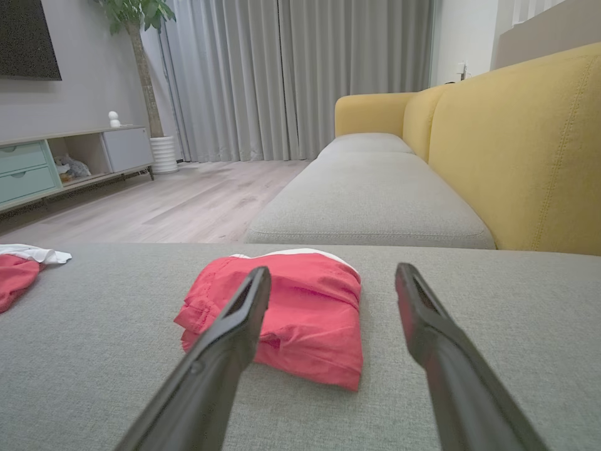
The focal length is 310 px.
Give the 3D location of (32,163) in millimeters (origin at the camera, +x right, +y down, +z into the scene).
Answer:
(-1656, -383, 2045)

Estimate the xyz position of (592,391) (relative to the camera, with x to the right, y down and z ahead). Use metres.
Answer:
(0.221, 0.125, 0.200)

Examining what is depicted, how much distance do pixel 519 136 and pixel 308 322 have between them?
0.612 metres

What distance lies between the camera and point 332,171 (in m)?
1.137

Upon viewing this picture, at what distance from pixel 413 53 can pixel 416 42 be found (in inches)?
3.98

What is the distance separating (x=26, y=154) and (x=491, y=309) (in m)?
2.586

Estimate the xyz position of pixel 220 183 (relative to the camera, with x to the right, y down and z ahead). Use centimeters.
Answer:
(-68.6, -35.5, 279.6)

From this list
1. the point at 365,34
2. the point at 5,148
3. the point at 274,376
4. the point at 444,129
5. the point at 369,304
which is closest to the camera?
the point at 274,376

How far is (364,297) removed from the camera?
329mm

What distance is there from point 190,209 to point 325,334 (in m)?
2.042

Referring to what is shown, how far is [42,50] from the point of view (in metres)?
2.369

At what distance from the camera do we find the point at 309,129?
374.6 centimetres

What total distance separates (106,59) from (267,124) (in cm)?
161.1

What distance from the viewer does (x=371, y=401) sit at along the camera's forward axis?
214mm

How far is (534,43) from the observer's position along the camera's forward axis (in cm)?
114.7

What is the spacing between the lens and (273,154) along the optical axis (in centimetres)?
391.1

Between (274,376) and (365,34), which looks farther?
(365,34)

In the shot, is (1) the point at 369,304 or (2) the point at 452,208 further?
(2) the point at 452,208

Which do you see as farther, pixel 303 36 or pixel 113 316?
pixel 303 36

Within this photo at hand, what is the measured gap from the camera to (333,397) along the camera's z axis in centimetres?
22.1

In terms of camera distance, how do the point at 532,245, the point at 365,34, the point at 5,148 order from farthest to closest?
the point at 365,34, the point at 5,148, the point at 532,245

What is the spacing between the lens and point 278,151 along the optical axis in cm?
389.1

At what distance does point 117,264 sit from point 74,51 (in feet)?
10.188
